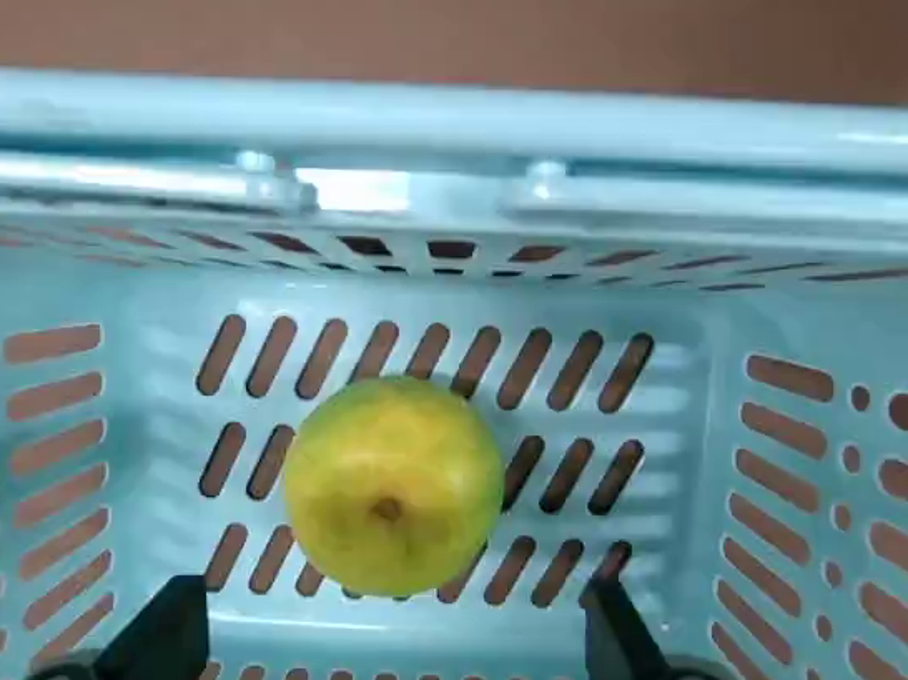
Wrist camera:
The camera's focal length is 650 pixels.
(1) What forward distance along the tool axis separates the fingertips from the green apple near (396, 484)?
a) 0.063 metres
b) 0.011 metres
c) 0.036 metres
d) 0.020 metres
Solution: a
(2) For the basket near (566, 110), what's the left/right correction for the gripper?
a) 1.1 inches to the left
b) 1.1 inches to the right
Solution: b
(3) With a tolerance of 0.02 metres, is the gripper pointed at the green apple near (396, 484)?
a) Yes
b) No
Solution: a
